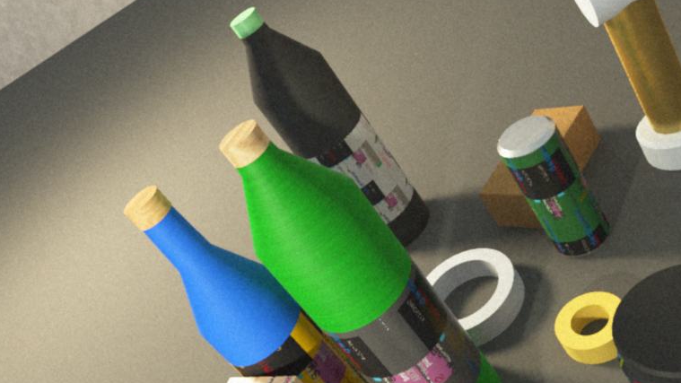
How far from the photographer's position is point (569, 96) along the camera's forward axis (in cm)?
87.9

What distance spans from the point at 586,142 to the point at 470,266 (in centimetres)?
18.5

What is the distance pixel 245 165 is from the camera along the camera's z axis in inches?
18.90

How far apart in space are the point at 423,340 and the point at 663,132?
0.320m

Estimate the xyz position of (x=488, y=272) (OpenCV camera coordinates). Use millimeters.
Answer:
(146, 80, 718)

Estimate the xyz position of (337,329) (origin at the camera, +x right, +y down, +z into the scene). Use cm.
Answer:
(-0.2, 10.0, 52.6)

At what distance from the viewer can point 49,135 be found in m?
2.518

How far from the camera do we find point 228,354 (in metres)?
0.569

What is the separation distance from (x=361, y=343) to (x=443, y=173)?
41.9 centimetres

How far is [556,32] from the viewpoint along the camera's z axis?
101.4 cm

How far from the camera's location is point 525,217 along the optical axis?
0.732m

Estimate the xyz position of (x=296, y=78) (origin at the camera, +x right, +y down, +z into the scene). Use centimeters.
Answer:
(-4.4, -11.3, 73.3)

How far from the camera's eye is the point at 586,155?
2.509ft

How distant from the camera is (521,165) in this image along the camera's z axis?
24.26 inches

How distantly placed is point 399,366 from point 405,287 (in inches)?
2.48

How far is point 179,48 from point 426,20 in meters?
1.245

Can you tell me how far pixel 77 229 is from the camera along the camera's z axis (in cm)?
157.6
